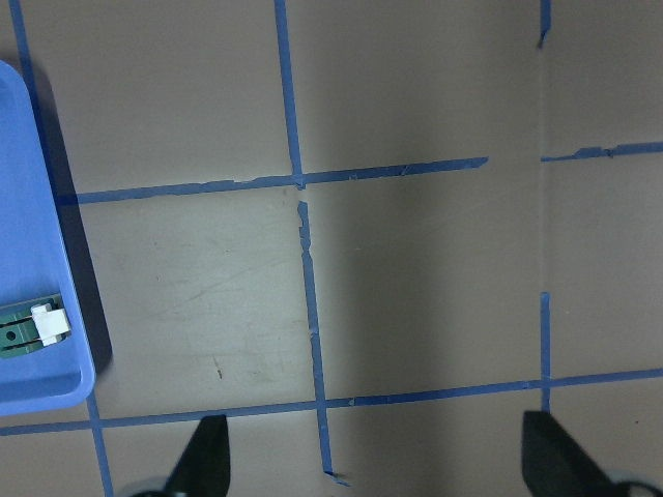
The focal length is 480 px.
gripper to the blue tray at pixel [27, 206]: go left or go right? left
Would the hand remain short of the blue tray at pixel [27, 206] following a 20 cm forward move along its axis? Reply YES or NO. YES
